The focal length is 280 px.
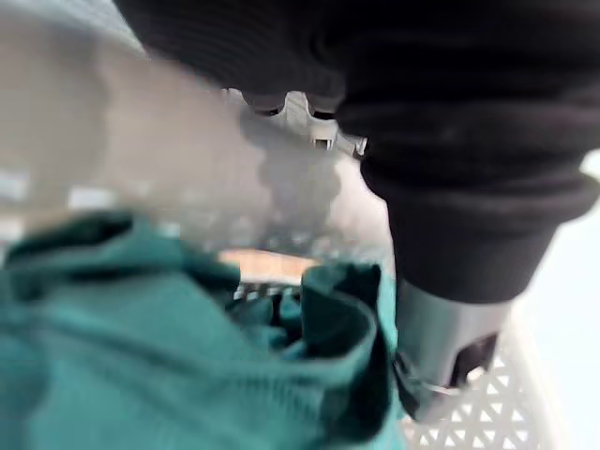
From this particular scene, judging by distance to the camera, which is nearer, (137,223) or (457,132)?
(457,132)

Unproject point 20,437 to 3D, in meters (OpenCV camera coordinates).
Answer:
(-0.055, 0.039, 0.053)

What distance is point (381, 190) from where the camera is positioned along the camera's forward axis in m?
0.057

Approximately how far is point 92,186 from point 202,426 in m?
0.079

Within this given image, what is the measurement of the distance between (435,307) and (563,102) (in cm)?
4.2

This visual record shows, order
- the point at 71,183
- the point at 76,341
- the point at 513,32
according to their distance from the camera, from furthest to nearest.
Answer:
the point at 71,183 > the point at 76,341 > the point at 513,32

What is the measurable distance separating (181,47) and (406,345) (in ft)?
0.319

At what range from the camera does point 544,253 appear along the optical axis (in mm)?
51

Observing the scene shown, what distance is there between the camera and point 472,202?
4.5 cm

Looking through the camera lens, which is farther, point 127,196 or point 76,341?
point 127,196

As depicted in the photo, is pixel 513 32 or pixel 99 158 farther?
pixel 99 158

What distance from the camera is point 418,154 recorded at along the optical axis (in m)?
0.048

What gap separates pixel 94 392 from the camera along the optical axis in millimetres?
60

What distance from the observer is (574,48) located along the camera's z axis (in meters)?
0.036

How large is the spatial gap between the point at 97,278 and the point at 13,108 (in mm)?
52

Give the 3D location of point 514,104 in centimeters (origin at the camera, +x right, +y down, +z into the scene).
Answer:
(2.8, -1.8, 3.8)

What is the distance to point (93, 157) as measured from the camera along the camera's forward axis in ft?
0.298

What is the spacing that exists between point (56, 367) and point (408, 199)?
0.268ft

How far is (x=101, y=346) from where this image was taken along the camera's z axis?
0.067 meters

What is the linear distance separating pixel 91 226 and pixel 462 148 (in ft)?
0.345

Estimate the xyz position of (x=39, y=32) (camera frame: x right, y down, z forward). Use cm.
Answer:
(-9.2, -7.0, 9.6)

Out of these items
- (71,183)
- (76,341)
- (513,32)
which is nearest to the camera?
(513,32)

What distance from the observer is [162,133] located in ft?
0.325
